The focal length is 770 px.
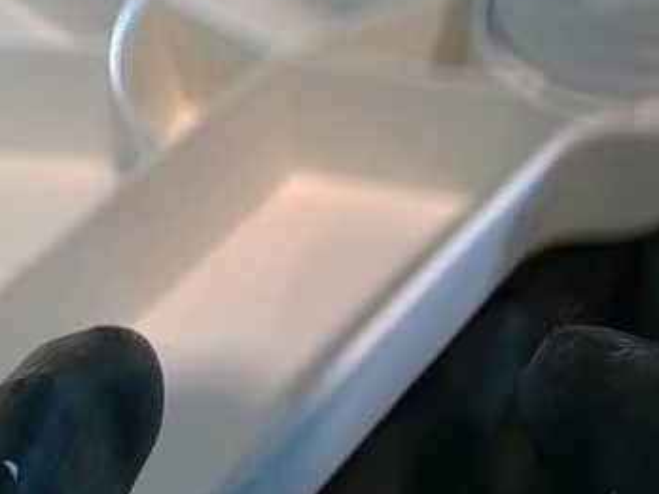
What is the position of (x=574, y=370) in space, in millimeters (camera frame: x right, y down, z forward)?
(29, 15, 91)

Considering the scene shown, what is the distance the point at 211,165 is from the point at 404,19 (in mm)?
53

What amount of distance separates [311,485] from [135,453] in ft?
0.12

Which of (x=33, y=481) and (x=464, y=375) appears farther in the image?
(x=464, y=375)

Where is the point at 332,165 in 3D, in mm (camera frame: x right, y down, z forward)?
(0, -16, 156)

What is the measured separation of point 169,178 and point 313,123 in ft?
0.10

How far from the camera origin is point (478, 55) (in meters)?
0.15

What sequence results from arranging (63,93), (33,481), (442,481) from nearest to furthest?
(33,481) → (442,481) → (63,93)

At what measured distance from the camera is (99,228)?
5.56 inches

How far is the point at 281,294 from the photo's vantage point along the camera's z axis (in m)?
0.14

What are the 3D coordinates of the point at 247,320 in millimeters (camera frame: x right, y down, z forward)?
(-15, 13, 136)

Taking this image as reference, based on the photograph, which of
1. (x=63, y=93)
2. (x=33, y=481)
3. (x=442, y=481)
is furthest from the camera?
(x=63, y=93)

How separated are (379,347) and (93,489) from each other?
0.183ft

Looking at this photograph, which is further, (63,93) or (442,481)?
(63,93)

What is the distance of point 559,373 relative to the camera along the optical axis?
94 mm

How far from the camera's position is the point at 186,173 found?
14.9cm

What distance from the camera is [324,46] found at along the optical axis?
0.16 m

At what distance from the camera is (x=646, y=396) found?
0.08 m

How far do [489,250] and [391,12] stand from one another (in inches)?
2.51

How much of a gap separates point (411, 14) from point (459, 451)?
0.09 m

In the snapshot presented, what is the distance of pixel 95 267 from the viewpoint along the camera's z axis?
13.9 cm

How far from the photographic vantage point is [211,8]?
18.1cm
